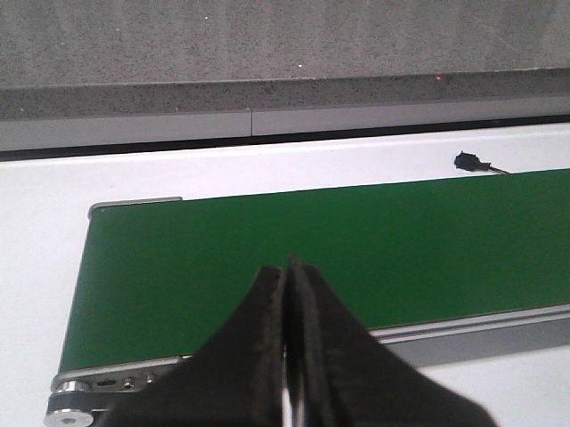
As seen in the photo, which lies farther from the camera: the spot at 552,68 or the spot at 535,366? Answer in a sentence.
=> Given the spot at 552,68 and the spot at 535,366, the farther one from the lens is the spot at 552,68.
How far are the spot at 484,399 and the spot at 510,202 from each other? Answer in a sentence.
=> The distance from the spot at 484,399 to the spot at 510,202 is 17.6 centimeters.
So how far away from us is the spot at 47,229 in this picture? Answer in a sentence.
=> The spot at 47,229 is at a depth of 45.3 centimeters.
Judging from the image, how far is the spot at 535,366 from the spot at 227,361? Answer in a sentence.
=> The distance separating the spot at 535,366 and the spot at 227,361 is roughly 38.5 centimeters.
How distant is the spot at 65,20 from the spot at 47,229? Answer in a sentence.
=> The real-world distance between the spot at 47,229 and the spot at 65,20 is approximately 32.4 centimeters.
